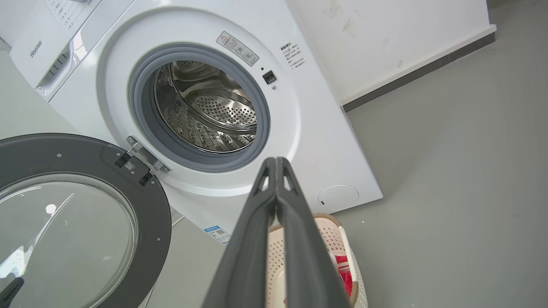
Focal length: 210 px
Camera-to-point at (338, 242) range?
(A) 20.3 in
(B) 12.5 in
(A) 20.3 in
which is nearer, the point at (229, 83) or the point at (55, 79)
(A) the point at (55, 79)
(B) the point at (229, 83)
(A) the point at (55, 79)
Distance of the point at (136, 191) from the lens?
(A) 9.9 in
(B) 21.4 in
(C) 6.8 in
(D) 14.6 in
(B) 21.4 in
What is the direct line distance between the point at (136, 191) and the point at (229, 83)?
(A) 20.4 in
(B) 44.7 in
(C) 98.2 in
(A) 20.4 in
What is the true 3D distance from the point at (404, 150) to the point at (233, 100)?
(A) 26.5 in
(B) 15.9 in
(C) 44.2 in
(A) 26.5 in
